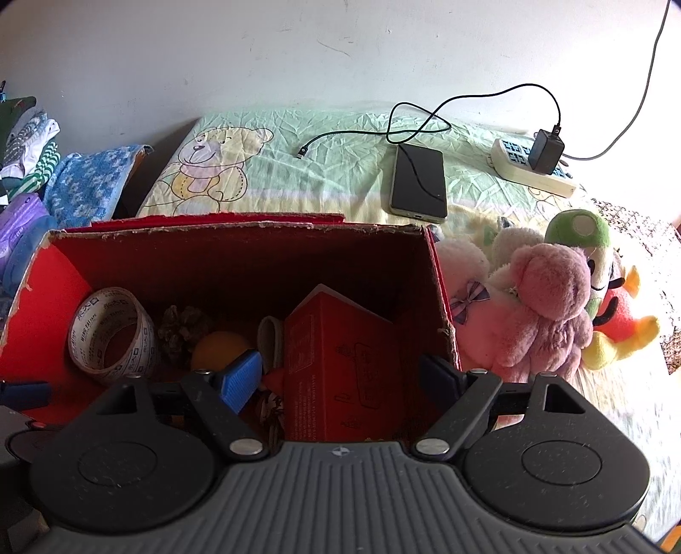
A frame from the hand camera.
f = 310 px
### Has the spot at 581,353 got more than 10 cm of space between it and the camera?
yep

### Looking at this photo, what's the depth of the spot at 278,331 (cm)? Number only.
22.9

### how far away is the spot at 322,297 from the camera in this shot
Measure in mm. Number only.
212

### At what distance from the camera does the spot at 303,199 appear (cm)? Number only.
38.7

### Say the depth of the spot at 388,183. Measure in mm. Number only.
416

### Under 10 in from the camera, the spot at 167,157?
nope

